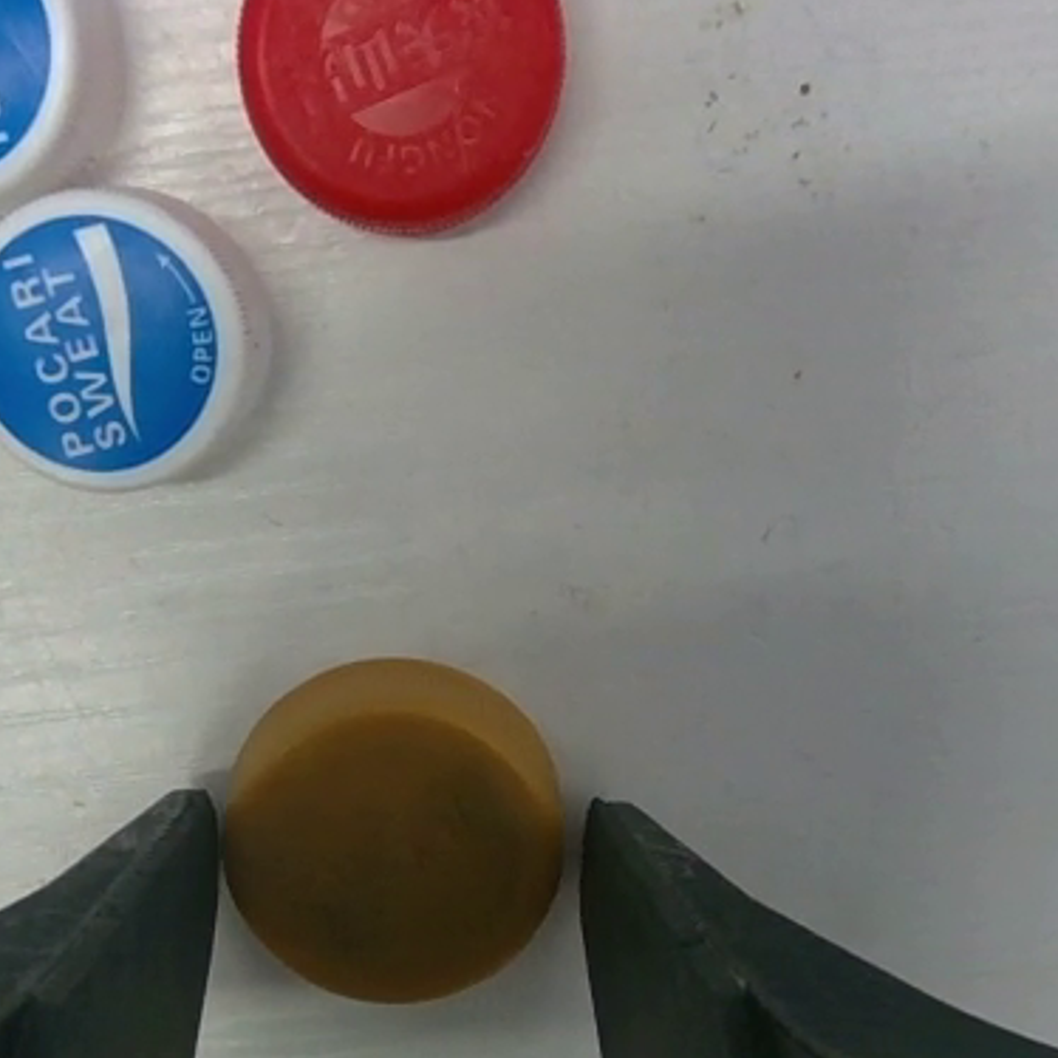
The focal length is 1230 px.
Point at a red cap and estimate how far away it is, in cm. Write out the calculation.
Location: (400, 80)
Edge pixels: (250, 111), (555, 111)
Span in pixels = 555 - 250 = 305 px
Actual span: about 3.0 cm
Depth = focal length * actual span / span in pixels = 1230 * 3.0 / 305 = 12.1 cm
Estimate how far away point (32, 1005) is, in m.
0.082
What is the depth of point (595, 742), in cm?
14.7
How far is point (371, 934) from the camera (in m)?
0.141
